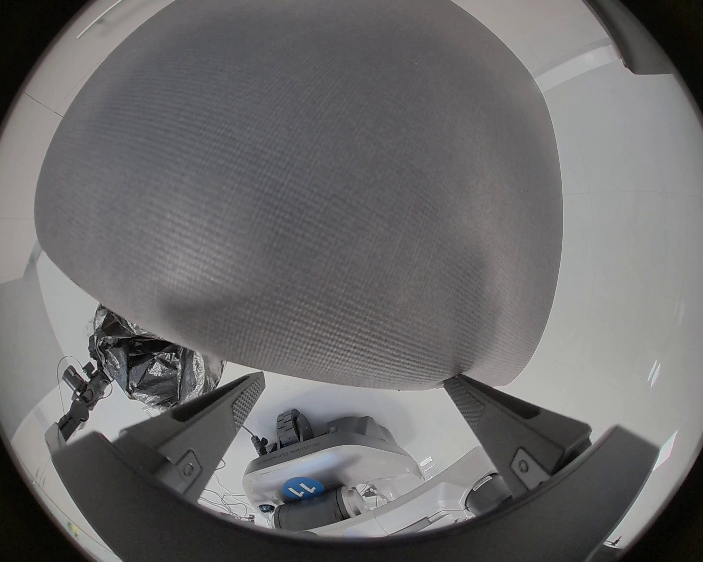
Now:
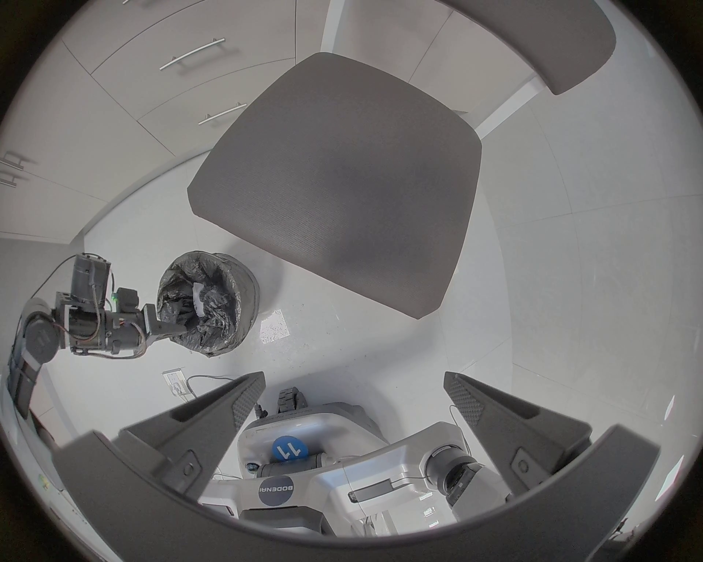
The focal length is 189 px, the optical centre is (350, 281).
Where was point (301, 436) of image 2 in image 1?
[313, 474]
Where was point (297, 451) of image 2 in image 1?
[311, 489]
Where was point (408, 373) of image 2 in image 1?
hidden
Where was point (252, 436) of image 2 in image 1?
[257, 480]
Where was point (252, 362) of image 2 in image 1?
hidden
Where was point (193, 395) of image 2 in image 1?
hidden
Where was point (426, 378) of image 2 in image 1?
hidden
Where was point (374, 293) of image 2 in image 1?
hidden
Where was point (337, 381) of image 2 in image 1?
[340, 394]
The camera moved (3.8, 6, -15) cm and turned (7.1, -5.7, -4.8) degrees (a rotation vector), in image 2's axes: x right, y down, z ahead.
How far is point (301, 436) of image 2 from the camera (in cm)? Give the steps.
Match in image 1: (313, 474)
Lens distortion: too large to triangulate
Depth by eye ≈ 42.4 cm
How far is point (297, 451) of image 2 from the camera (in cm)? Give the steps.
Match in image 1: (311, 489)
Lens distortion: too large to triangulate
Depth by eye ≈ 40.0 cm
